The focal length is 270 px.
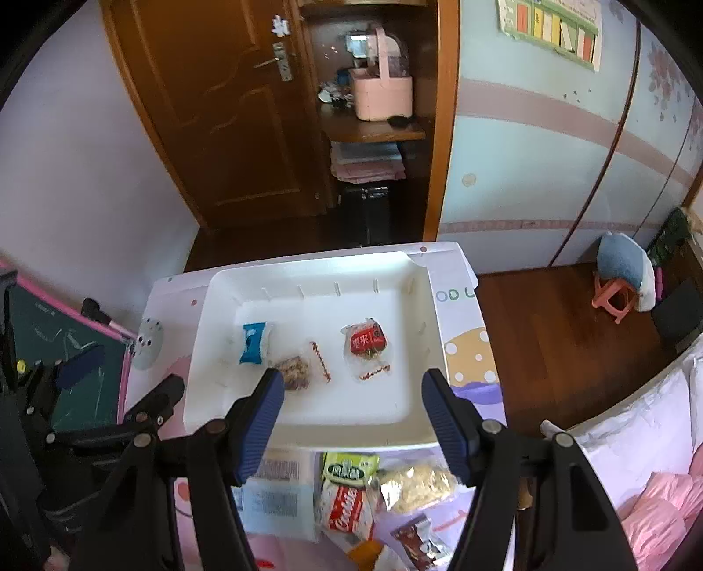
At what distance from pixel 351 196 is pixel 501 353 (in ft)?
2.98

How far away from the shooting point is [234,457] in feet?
0.20

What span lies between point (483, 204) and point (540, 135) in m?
0.33

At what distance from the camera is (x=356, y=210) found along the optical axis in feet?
3.59

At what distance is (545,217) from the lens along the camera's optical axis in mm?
864

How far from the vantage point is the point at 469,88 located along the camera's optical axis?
462mm

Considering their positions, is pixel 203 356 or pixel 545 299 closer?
pixel 203 356

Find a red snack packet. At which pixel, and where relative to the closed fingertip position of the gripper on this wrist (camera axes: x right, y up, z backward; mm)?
(366,341), offset (17, -14, -223)

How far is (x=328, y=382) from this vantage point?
1.177ft

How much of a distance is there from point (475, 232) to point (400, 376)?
806mm

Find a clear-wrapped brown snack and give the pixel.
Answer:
(293, 372)

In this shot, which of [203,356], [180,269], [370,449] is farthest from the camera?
[180,269]

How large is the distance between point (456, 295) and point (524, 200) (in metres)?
0.71

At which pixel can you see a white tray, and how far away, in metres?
(308,413), 0.338 metres

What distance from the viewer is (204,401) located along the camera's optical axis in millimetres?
305

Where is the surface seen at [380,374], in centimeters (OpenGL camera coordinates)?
(3.9, -9.9, -35.8)

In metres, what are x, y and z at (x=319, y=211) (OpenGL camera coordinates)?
(-0.192, 0.524, -1.482)

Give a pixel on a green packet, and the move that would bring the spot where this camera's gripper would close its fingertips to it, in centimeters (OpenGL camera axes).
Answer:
(349,468), offset (-0.4, -16.5, -15.4)

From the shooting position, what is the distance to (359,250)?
48.0cm

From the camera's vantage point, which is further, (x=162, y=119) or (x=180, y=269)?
(x=180, y=269)

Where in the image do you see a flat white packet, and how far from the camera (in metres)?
[277, 496], 0.243 metres

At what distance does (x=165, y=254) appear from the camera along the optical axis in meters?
1.15

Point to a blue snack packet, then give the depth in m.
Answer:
(253, 343), 0.372 m
